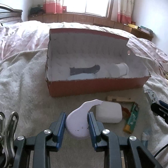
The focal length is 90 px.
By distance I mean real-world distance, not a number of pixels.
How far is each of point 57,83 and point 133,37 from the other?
864mm

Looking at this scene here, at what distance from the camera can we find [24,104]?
149 mm

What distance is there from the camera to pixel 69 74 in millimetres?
225

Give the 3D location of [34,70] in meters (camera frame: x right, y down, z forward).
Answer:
(-0.134, -0.039, 0.218)

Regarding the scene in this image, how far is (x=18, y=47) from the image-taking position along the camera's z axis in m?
0.301

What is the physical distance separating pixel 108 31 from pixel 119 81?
514mm

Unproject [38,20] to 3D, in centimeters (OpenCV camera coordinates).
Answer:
(-108.3, -163.5, 164.6)

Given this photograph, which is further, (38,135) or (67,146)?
(67,146)

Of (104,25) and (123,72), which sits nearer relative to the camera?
(123,72)

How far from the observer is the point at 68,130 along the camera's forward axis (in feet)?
0.315

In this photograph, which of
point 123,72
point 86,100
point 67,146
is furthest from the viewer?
point 123,72

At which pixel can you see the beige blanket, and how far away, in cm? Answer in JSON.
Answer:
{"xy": [18, 84], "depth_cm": 17.8}

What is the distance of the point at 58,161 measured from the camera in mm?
99

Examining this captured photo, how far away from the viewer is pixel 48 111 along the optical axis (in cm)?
15.6

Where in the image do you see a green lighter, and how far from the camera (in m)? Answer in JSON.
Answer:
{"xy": [132, 117], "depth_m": 0.163}

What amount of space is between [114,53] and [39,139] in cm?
35.9

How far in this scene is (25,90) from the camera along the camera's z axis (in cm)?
17.1

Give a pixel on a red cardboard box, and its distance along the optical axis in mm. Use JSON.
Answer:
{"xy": [96, 86], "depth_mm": 186}

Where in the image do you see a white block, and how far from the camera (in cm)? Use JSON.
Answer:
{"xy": [109, 113], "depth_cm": 15.8}

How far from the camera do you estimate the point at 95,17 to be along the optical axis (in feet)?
6.189

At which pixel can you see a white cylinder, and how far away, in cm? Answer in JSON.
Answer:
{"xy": [121, 67], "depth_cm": 22.1}

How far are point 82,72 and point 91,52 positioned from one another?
0.422ft
